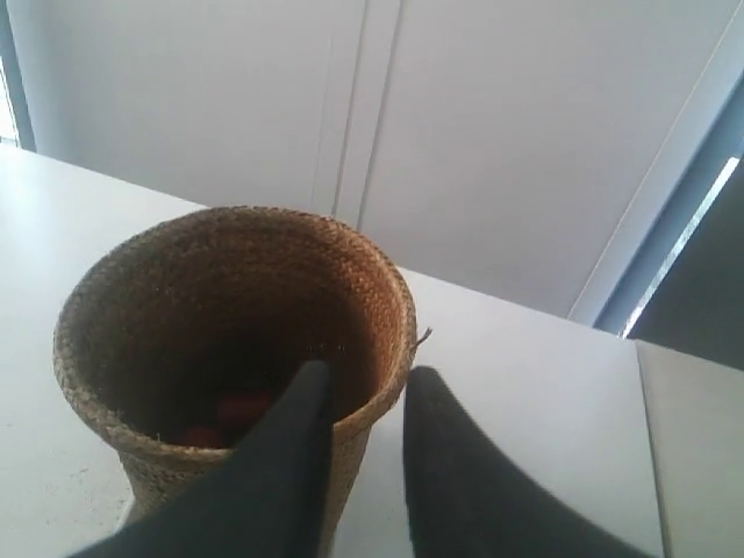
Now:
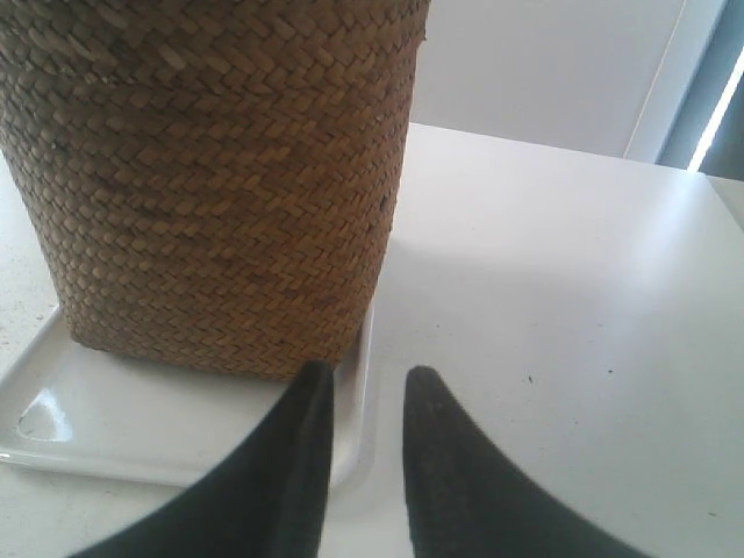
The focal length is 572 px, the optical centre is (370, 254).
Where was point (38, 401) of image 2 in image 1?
out of view
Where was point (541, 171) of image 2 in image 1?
[500, 336]
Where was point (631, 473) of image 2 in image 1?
out of view
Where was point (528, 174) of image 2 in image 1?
[488, 341]
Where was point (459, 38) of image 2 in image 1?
[460, 160]
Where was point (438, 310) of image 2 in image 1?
[394, 497]
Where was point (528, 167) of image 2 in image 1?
[490, 332]
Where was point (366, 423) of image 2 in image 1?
out of view
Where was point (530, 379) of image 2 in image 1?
out of view
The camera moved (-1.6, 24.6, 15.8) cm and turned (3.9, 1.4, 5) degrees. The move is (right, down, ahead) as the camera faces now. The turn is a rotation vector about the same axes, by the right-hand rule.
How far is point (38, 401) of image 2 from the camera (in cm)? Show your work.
In image 1: out of view, so can't triangulate
Estimated depth ≈ 31.3 cm
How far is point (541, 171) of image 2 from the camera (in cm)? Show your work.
In image 1: (500, 336)
Lens distortion: small
Corrected for the turn = (500, 336) rotated by (-3.9, -1.4, -5) degrees = (495, 364)
Shift in y = 364 - 171 = 193 px
Pixels from centre = 364 - 254 = 110 px
Depth = (focal length * move down - pixels from centre * move ahead) / shift = (572 * 24.6 - 110 * 15.8) / 193 = (14071.2 - 1738) / 193 = 12333.2 / 193 = 63.9 cm
